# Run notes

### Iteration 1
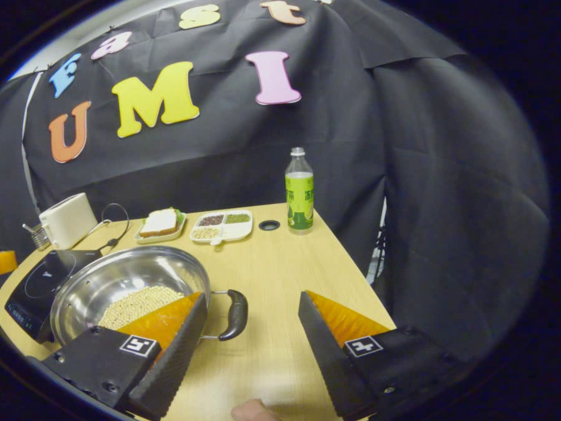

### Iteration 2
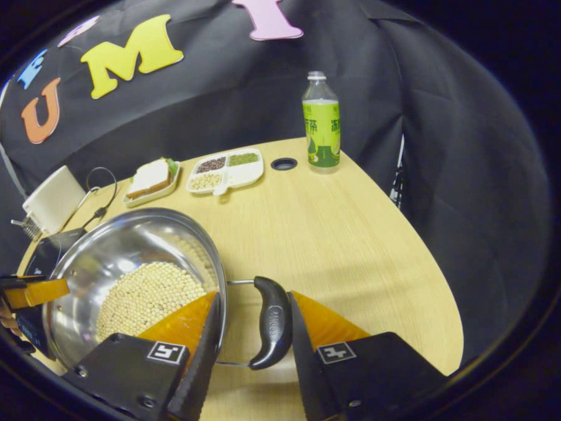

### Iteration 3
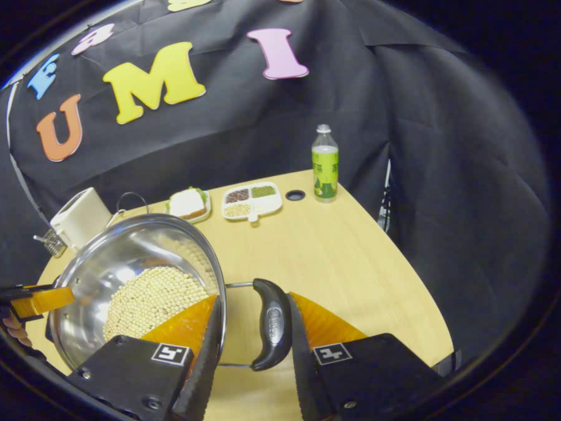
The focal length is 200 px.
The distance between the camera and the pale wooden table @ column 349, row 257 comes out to 34.8 cm.
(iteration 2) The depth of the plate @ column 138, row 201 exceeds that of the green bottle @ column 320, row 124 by 6.5 cm.
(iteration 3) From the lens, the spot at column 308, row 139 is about 74.6 cm away.
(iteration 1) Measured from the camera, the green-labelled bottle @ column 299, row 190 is 41.1 cm away.
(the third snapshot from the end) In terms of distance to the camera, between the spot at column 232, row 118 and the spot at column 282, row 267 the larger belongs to the spot at column 232, row 118.
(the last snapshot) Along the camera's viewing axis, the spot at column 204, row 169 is 71.3 cm out.
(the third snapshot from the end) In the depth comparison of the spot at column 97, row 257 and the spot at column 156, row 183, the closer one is the spot at column 97, row 257.
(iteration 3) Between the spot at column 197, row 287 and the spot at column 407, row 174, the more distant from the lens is the spot at column 407, row 174.
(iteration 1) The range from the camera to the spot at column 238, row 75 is 57.9 cm.
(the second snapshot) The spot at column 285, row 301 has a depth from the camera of 11.8 cm.
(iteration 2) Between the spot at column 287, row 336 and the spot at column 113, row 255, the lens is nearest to the spot at column 287, row 336.
